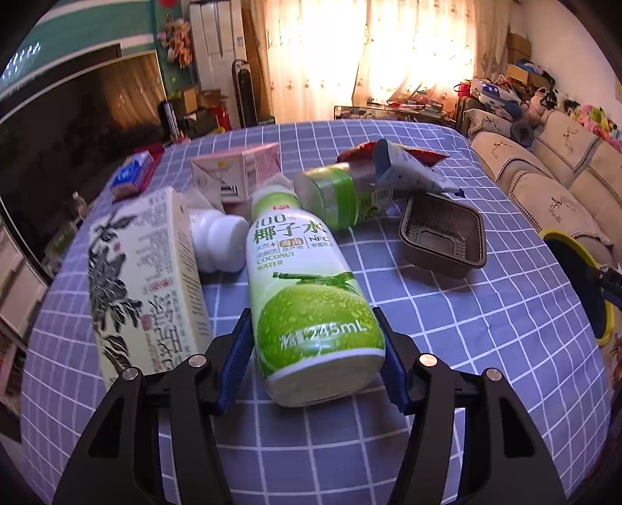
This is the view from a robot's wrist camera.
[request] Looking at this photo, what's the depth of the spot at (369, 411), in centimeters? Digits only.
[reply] 10.1
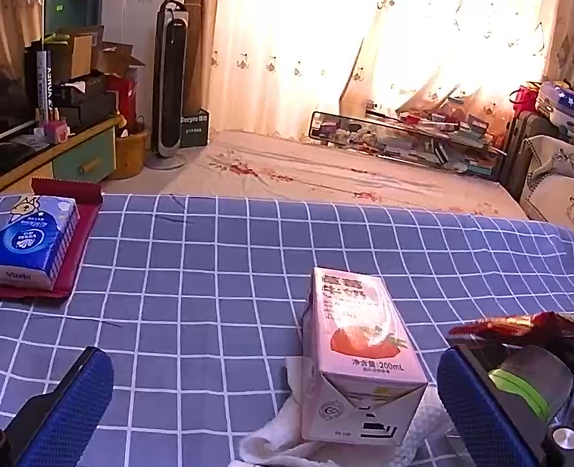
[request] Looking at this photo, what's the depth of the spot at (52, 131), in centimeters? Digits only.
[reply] 146.6
